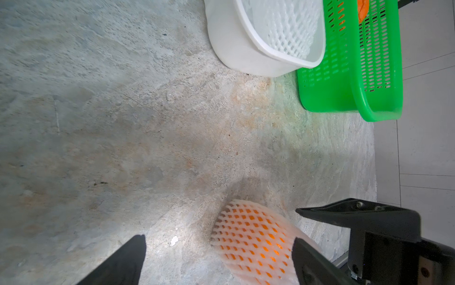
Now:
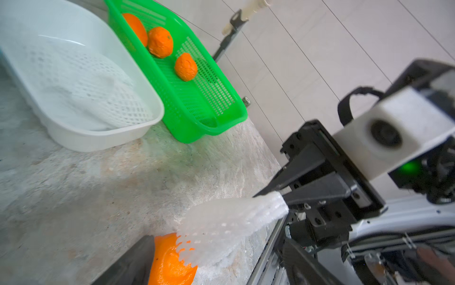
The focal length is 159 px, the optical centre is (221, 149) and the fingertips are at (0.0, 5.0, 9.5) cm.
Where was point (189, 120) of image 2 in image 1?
[347, 85]
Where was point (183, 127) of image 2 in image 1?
[324, 90]
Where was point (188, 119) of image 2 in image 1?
[349, 84]
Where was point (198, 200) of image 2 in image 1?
[292, 180]
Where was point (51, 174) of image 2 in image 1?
[195, 74]
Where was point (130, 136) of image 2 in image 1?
[274, 69]
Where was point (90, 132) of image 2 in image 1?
[258, 39]
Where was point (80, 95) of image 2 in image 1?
out of view
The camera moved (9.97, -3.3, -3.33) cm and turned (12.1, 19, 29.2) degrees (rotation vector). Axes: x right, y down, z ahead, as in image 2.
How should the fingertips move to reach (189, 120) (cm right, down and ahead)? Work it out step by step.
In image 1: (347, 85)
Lens distortion: small
With the camera's turn undone = (347, 85) rotated by (-12.1, -19, -29.2) degrees = (245, 97)
Disparity in x = 245 − 189 = 56 px
Pixels from centre = 245 − 221 = 24 px
Depth = (focal length × move right − pixels from centre × move ahead) / disparity = (159 × 9.97 − 24 × (-3.33)) / 56 = (1585.23 − (-79.92)) / 56 = 1665.15 / 56 = 29.7 cm
Right of the camera ≈ -6.0 cm
Down from the camera ≈ -5.0 cm
From the fingertips = (right, down, depth) − fingertips = (-6.0, -5.0, 29.7) − (0.0, 5.0, 9.5) = (-6.0, -10.0, 20.2) cm
Would closing now pinch that exact spot? no
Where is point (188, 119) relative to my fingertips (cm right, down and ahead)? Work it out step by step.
In image 1: (349, 84)
Lens distortion: small
With the camera's turn undone = (349, 84) rotated by (-12.1, -19, -29.2) degrees = (246, 95)
Disparity in x = 246 − 188 = 58 px
Pixels from centre = 246 − 221 = 25 px
Depth = (focal length × move right − pixels from centre × move ahead) / disparity = (159 × 9.97 − 25 × (-3.33)) / 58 = (1585.23 − (-83.25)) / 58 = 1668.48 / 58 = 28.8 cm
Right of the camera ≈ -5.8 cm
Down from the camera ≈ -5.0 cm
From the fingertips = (right, down, depth) − fingertips = (-5.8, -5.0, 28.8) − (0.0, 5.0, 9.5) = (-5.8, -10.0, 19.3) cm
Would closing now pinch that exact spot? no
